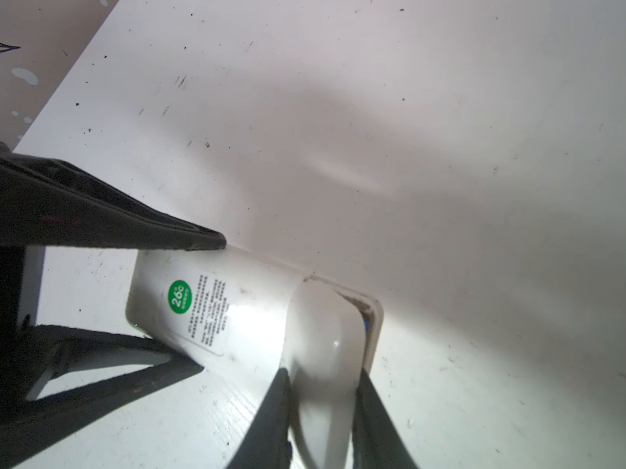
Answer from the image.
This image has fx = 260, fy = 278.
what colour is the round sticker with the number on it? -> it's green.
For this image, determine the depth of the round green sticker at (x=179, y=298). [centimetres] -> 12.7cm
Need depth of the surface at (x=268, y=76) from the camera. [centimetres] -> 26.3cm
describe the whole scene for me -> a white, rounded-edged object that looks like a remote lies on a pale, speckled surface, with a green sticker and lines of small print on its face. black pointed gripper fingers reach in from the left, and more dark, blurry prongs come up from the bottom around its other end. a soft shadow falls across the surface, and a brownish-grey area with pale spots shows in the top left corner.
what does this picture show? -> a white object that looks like a remote control, with a round green sticker and small printed text, lies on a pale surface between black gripper fingers.
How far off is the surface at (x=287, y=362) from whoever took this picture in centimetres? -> 9.5cm
